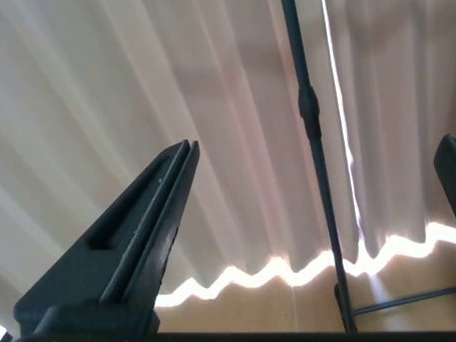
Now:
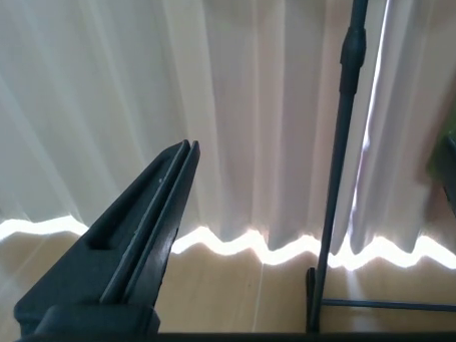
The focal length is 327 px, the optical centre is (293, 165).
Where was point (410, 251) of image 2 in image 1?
[423, 240]
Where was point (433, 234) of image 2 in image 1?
[439, 218]
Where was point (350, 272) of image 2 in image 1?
[372, 276]
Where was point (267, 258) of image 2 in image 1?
[294, 280]
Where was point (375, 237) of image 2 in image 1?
[387, 237]
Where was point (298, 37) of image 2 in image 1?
[266, 87]
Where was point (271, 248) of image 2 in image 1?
[295, 270]
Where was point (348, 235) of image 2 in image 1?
[361, 242]
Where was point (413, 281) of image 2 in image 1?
[434, 268]
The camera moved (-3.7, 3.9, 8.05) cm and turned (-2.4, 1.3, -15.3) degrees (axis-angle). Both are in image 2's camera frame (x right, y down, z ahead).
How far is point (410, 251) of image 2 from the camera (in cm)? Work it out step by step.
In image 1: (423, 240)
Lens distortion: small
Without the rotation = (423, 240) rotated by (2.4, -1.3, 15.3) degrees = (391, 255)
Shift in x = 391 - 410 = -19 px
Pixels from centre = 391 - 293 = 98 px
Depth = (focal length × move right - pixels from centre × move ahead) / shift = (327 × (-3.7) - 98 × 8.05) / (-19) = (-1209.9 - 788.9) / (-19) = -1998.8 / (-19) = 105.2 cm
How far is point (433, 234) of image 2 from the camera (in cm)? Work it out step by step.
In image 1: (439, 218)
Lens distortion: small
Without the rotation = (439, 218) rotated by (2.4, -1.3, 15.3) degrees = (412, 239)
Shift in x = 412 - 433 = -21 px
Pixels from centre = 412 - 293 = 119 px
Depth = (focal length × move right - pixels from centre × move ahead) / shift = (327 × (-3.7) - 119 × 8.05) / (-21) = (-1209.9 - 957.95) / (-21) = -2167.85 / (-21) = 103.2 cm
